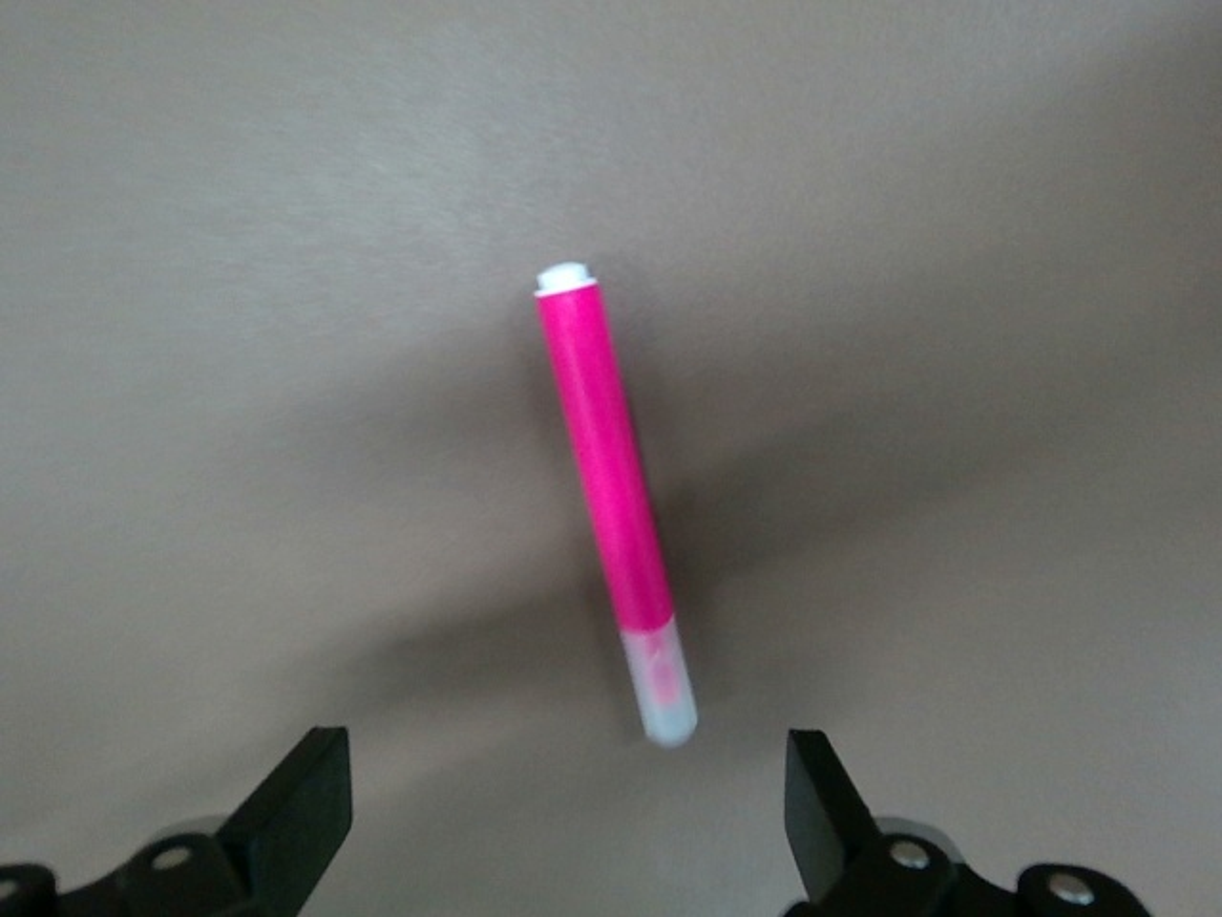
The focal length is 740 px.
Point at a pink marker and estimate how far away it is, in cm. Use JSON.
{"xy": [613, 497], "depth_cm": 17.8}
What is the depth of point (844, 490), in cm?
20.2
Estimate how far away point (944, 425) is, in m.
0.199
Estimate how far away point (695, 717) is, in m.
0.206
